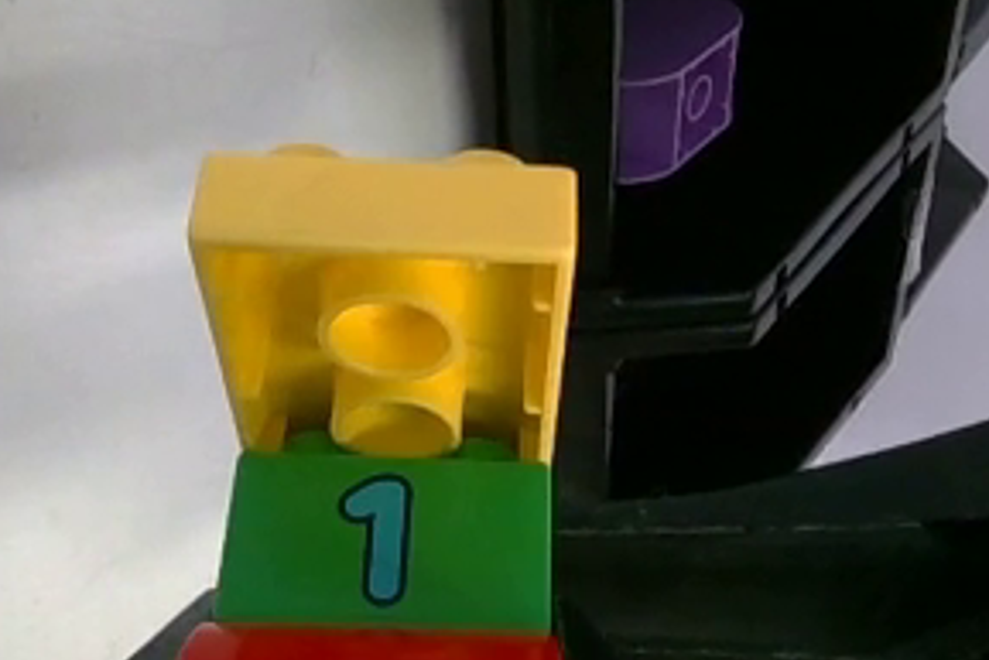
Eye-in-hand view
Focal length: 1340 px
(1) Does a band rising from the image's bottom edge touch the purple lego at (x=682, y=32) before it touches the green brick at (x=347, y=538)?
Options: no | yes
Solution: no
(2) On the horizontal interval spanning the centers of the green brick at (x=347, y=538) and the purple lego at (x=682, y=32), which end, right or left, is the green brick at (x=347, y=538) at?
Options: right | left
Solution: left
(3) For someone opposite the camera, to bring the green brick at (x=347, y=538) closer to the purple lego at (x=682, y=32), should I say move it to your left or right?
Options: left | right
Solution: left
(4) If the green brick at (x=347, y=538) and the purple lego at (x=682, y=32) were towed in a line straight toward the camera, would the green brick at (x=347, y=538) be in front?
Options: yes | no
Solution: yes
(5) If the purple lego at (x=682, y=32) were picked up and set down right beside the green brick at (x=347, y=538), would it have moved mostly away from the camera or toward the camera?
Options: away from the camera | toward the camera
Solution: toward the camera
